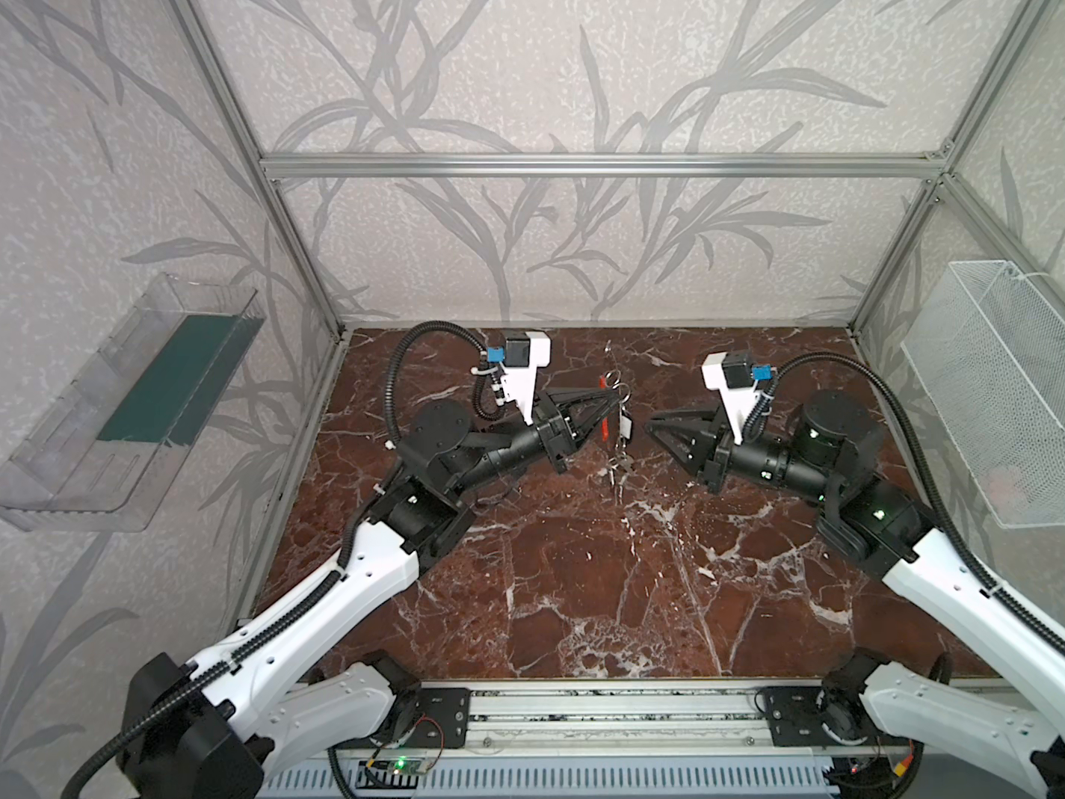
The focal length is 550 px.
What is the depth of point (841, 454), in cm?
50.3
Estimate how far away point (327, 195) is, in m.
1.033
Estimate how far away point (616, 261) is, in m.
1.160
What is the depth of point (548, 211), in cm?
107.1
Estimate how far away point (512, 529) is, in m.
0.935
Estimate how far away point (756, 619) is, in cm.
84.1
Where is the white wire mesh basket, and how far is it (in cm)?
(1057, 443), 62.8 cm
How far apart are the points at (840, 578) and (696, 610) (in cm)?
24.3
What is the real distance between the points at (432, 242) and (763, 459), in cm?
81.3
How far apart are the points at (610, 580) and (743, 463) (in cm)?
40.0
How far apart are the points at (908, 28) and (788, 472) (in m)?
0.735
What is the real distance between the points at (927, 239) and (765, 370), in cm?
75.5
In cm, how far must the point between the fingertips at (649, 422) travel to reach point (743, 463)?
11.6
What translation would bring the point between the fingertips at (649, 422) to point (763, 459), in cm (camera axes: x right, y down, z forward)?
10.9, 3.2, -7.0
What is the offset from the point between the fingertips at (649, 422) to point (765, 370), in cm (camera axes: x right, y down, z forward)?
10.3, -6.0, -9.4
